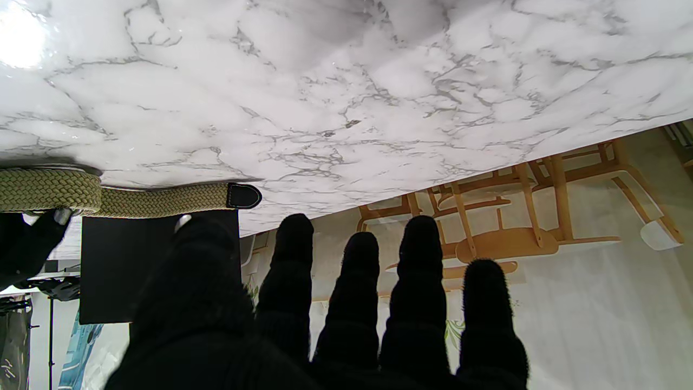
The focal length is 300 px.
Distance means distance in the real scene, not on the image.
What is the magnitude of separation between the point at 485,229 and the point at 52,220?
2.139 ft

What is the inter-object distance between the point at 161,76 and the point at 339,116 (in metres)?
0.12

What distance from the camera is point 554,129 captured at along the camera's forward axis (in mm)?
303

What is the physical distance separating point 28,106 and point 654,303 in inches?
30.88

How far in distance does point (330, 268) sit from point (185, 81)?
0.63 meters

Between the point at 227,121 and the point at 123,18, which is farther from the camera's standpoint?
the point at 227,121

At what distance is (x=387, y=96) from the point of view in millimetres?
211

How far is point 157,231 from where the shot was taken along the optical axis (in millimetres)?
349

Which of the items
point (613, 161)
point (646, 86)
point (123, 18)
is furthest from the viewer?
point (613, 161)

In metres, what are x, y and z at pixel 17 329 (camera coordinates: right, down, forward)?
(-2.664, 1.008, 2.379)

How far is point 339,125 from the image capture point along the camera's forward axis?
245 millimetres

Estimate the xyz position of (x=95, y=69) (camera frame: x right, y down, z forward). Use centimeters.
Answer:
(-12.7, -7.1, 15.1)

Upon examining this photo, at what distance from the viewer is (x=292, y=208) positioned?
0.51 m

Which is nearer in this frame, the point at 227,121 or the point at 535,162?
the point at 227,121

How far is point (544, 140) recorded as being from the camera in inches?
13.02

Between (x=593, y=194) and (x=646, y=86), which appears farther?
(x=593, y=194)

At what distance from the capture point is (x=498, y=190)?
0.60 meters

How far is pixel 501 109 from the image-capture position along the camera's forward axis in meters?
0.25

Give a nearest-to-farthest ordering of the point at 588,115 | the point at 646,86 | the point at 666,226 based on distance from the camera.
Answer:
the point at 646,86
the point at 588,115
the point at 666,226

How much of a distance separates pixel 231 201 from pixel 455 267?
470 millimetres

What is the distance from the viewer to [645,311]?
0.47 m

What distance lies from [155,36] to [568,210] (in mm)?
669

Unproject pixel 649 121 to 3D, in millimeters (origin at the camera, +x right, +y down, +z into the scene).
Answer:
(329, -91, 309)
